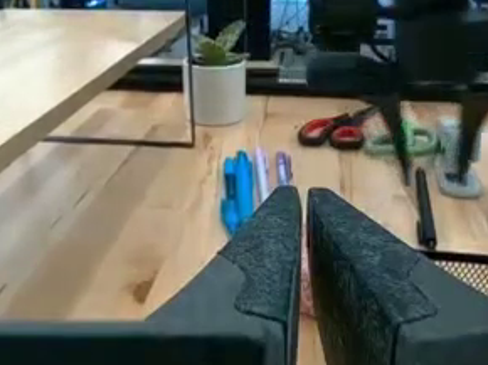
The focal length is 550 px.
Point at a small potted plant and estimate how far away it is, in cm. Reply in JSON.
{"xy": [216, 71], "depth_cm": 63.6}
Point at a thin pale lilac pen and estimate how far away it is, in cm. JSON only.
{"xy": [261, 155], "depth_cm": 57.0}
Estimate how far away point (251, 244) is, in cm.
7.8
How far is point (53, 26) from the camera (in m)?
0.483
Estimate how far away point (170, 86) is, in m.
0.810
